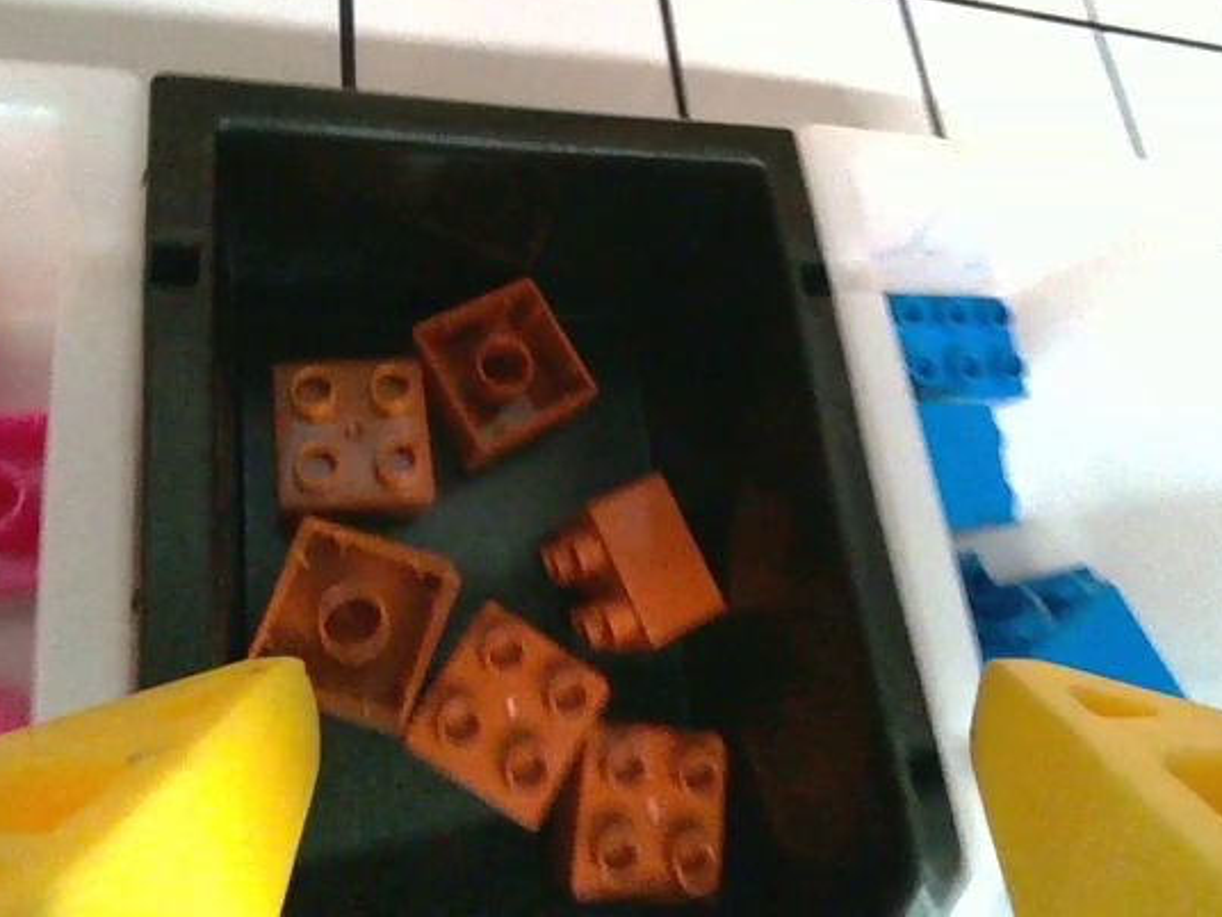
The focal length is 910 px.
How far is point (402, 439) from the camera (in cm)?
18.8
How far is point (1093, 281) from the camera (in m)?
0.25
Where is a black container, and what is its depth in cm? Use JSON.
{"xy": [320, 220], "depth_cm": 17.2}
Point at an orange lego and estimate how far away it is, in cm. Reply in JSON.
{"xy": [502, 724], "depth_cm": 18.0}
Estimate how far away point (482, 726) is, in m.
0.18
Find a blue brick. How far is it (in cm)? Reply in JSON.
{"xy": [958, 345], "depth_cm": 25.6}
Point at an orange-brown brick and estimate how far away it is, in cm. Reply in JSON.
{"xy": [628, 553], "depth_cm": 19.1}
